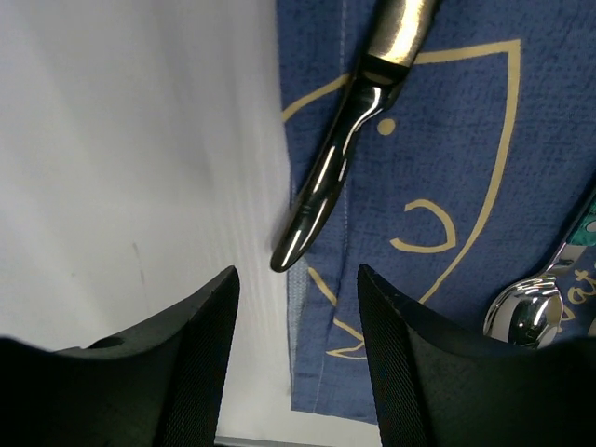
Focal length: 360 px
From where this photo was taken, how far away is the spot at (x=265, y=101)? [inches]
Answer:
5.5 inches
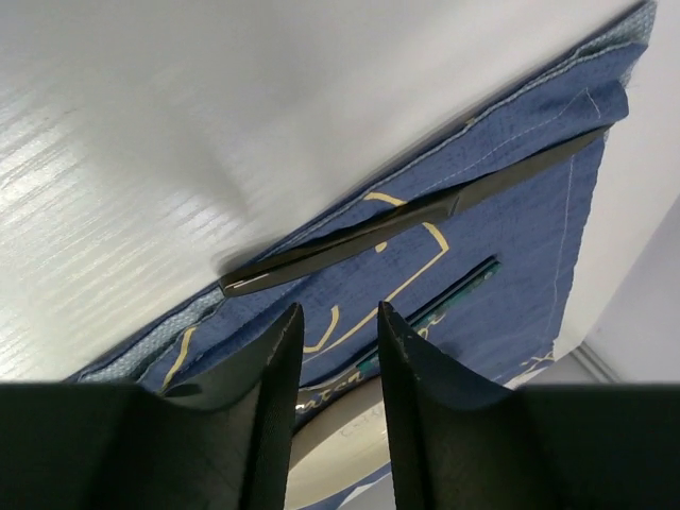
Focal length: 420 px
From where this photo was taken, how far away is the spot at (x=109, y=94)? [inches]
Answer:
3.9 inches
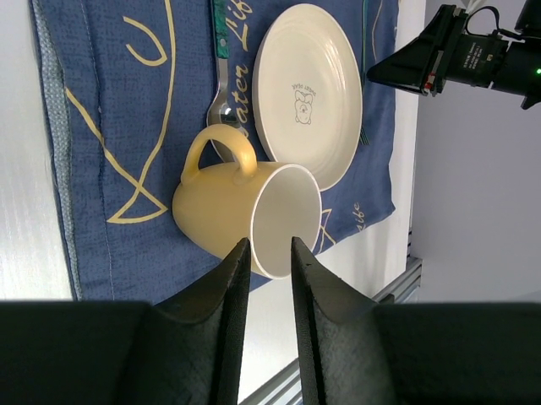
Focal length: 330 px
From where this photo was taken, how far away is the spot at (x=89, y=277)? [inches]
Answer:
8.8 inches
